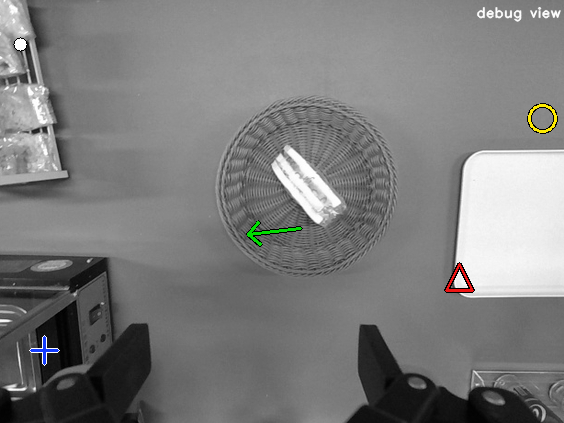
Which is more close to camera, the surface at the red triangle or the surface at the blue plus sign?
surface at the blue plus sign
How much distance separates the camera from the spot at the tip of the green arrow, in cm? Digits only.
60.9
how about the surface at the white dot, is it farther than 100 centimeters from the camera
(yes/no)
No.
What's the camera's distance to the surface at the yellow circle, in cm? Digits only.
59.6
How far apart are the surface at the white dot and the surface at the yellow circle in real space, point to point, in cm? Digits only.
86.7
